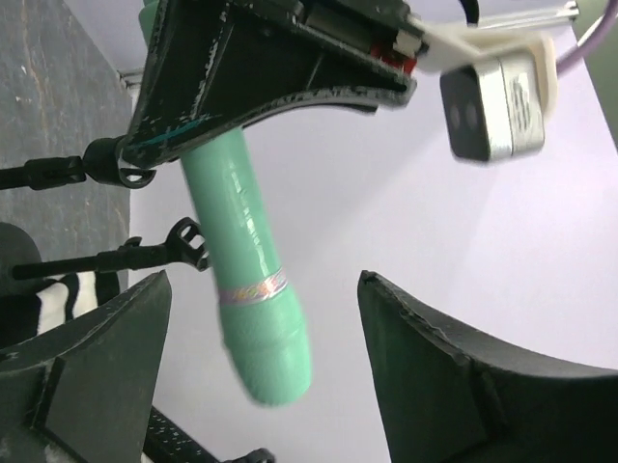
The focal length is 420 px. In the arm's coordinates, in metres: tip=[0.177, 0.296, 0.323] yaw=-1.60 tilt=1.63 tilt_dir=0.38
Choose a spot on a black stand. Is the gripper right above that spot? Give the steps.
Black stand: at (1, 270)
Spot straight below the gripper: left of the image
Offset right in the image ≈ 0.105 m
Offset up in the image ≈ 0.232 m
Image right, in the arm's axes = (cos(yaw), sin(yaw)) = (cos(-1.60), sin(-1.60)) = (-0.029, -1.000)
Image up, in the arm's axes = (-sin(yaw), cos(yaw)) = (1.000, -0.029)
Move = offset right * image right + offset up * image up = 0.105 * (-0.029, -1.000) + 0.232 * (1.000, -0.029) = (0.229, -0.112) m
New position = tip + move = (0.177, 0.296) + (0.229, -0.112) = (0.406, 0.184) m
Length of the move = sqrt(0.229^2 + (-0.112)^2) = 0.255 m
Lined up (within 0.02 m)? 0.255 >= 0.02, so no
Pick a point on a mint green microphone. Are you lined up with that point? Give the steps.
Mint green microphone: at (260, 309)
Spot straight below the gripper: left of the image
Offset right in the image ≈ 0.039 m
Offset up in the image ≈ 0.035 m
Image right, in the arm's axes = (cos(yaw), sin(yaw)) = (cos(-1.60), sin(-1.60)) = (-0.029, -1.000)
Image up, in the arm's axes = (-sin(yaw), cos(yaw)) = (1.000, -0.029)
Move = offset right * image right + offset up * image up = 0.039 * (-0.029, -1.000) + 0.035 * (1.000, -0.029) = (0.034, -0.040) m
New position = tip + move = (0.177, 0.296) + (0.034, -0.040) = (0.211, 0.256) m
Length of the move = sqrt(0.034^2 + (-0.040)^2) = 0.052 m
Lined up (within 0.02 m)? 0.052 >= 0.02, so no
